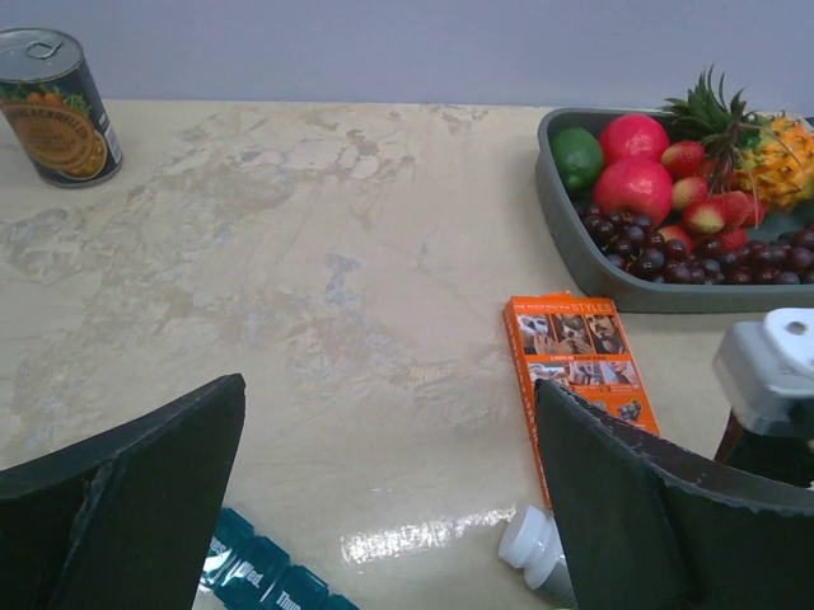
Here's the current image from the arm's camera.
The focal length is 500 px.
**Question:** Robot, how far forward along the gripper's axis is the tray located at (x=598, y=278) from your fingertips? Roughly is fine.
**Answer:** 24 centimetres

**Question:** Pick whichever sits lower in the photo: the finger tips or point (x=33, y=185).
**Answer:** The finger tips

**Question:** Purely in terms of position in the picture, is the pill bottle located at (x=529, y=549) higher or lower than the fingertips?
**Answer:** Lower

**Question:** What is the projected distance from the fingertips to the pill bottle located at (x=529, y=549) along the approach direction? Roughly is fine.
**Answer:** 1 centimetre

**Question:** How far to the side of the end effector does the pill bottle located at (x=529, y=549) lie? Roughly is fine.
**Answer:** Right: 8 centimetres

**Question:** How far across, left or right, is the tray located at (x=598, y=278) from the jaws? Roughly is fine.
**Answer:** Right: 17 centimetres

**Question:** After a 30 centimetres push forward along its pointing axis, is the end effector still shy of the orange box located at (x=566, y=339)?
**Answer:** No

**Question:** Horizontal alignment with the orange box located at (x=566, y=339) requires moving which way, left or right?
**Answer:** Right

